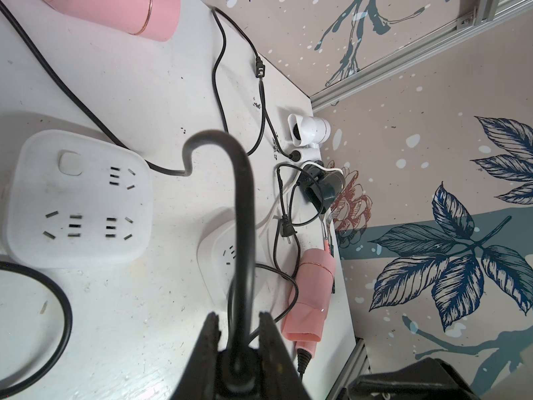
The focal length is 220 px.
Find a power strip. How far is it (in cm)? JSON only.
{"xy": [75, 197], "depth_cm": 16.9}
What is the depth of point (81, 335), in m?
0.180
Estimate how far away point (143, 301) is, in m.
0.221
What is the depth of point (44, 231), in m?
0.152
